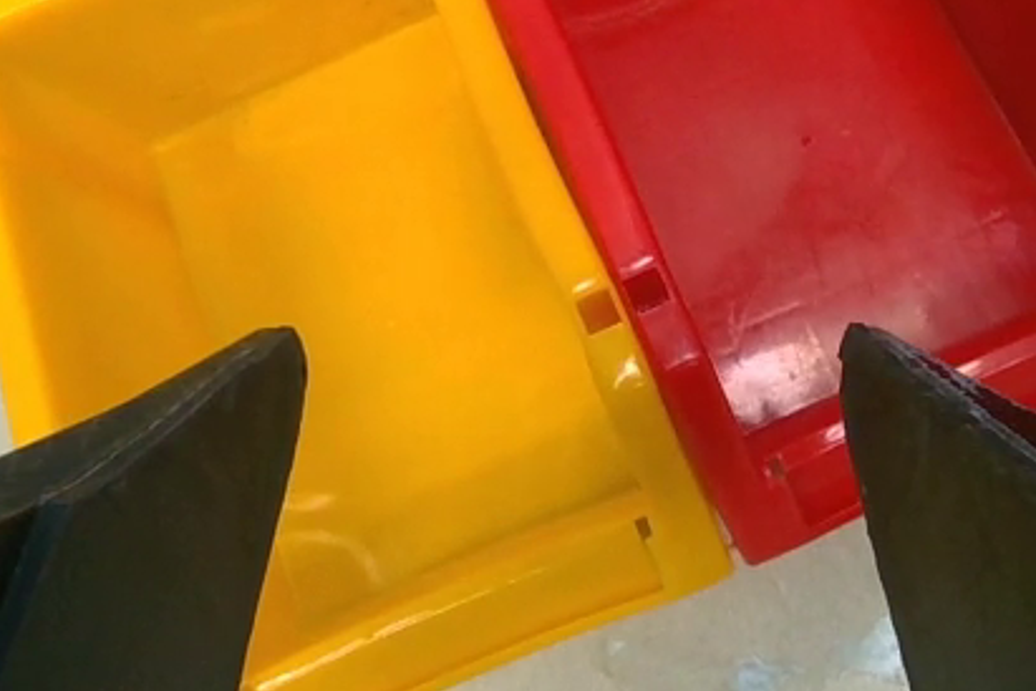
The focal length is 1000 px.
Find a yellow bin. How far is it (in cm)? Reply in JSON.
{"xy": [240, 117], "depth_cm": 28.7}
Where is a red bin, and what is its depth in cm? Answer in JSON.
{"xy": [863, 54], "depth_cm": 26.8}
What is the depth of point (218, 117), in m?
0.287
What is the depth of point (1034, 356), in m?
0.204
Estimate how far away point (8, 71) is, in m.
0.224
